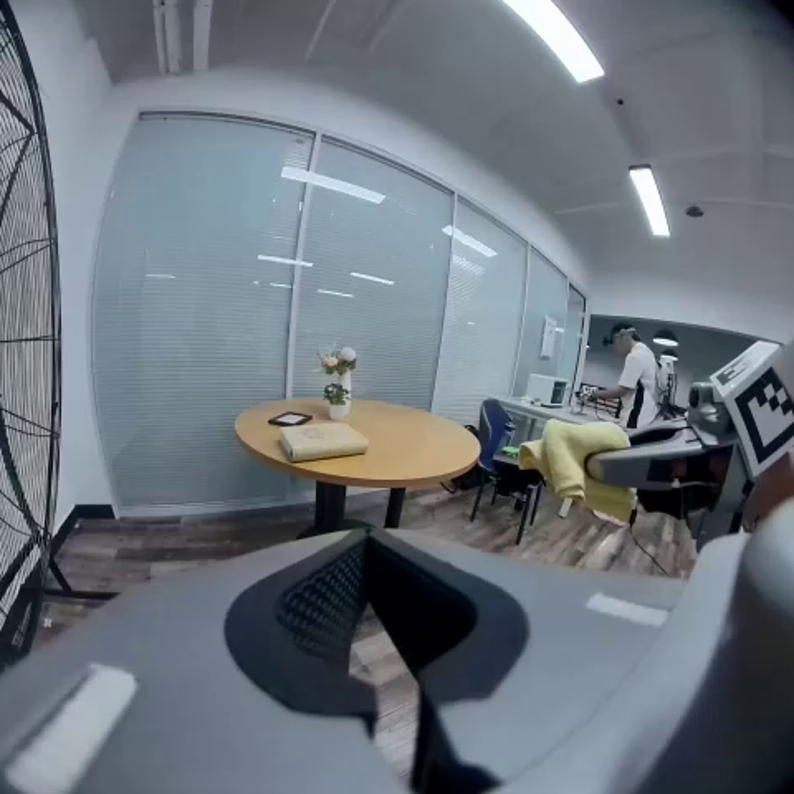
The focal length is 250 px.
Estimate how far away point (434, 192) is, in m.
1.486
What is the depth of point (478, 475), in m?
1.751
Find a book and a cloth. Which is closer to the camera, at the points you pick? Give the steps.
Book: at (330, 439), depth: about 66.5 cm
Cloth: at (561, 454), depth: about 19.7 cm
Compare the depths: 19.7 < 66.5
Closer to the camera: cloth
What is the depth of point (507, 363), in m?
2.267
